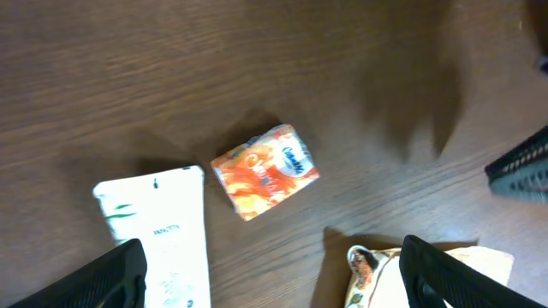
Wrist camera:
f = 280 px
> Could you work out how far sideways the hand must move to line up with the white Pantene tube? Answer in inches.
Relative to the jaws, the side-to-side position of the white Pantene tube is 3.3 inches left.
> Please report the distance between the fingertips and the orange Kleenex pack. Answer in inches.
The distance separating the orange Kleenex pack from the fingertips is 5.0 inches.
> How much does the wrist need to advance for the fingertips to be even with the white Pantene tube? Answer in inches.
Ignoring sideways offset, the white Pantene tube is ahead of the fingertips along the gripper's pointing direction by 3.5 inches.
